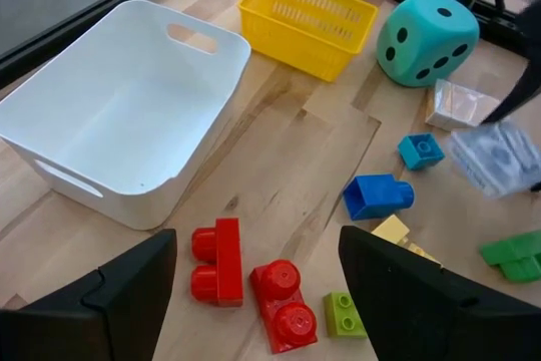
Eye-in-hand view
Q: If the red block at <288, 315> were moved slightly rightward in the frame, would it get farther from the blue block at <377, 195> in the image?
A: No
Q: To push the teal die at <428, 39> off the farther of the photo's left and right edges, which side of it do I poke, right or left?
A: Right
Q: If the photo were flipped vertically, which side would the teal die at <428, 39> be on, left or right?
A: Right
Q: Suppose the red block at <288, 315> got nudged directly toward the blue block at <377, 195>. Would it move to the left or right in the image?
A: Right
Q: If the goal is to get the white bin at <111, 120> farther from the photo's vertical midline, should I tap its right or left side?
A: Right
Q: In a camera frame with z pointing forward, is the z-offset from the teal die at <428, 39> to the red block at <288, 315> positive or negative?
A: Negative
